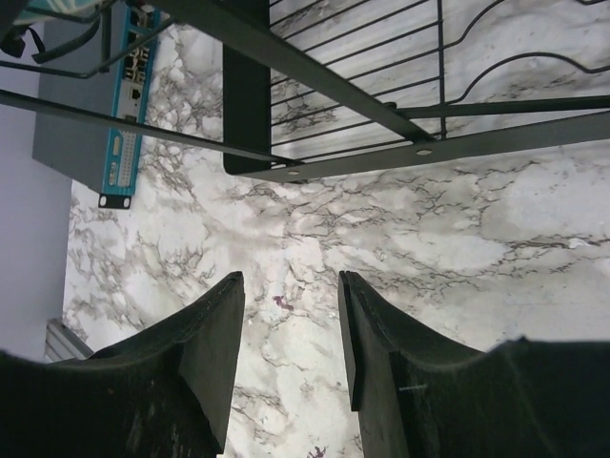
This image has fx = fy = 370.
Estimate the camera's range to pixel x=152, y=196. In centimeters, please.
It's about 49.0 centimeters away.
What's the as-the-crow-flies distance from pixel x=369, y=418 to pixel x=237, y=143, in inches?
Around 9.7 inches, point to point.
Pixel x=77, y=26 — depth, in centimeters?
Pixel x=77, y=26 sits about 53.1 centimeters away.
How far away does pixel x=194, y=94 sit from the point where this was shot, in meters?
It's about 0.432 meters away.
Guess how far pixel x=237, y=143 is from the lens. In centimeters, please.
Around 29.7 centimeters.
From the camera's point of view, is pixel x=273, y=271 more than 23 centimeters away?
Yes
